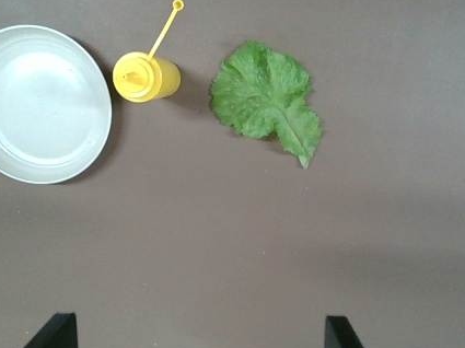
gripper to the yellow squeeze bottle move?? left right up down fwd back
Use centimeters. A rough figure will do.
7 cm left; 12 cm up; 24 cm forward
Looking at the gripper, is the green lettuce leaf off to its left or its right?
right
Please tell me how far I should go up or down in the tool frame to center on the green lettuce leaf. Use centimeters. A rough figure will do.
12 cm up
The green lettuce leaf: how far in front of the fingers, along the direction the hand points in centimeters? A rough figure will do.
38 cm
